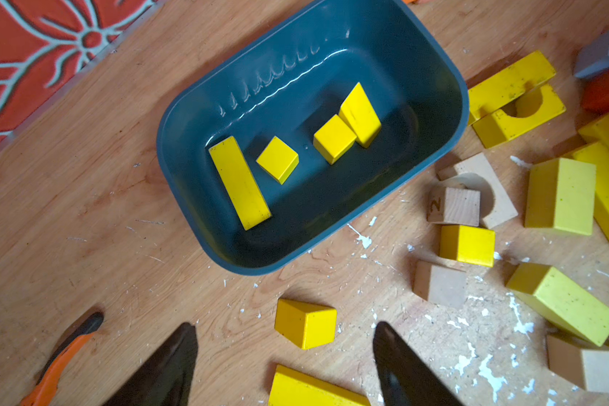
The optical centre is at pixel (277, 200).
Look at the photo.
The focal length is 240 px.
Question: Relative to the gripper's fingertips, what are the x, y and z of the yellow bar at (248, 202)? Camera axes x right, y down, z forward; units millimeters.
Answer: [-34, -45, 148]

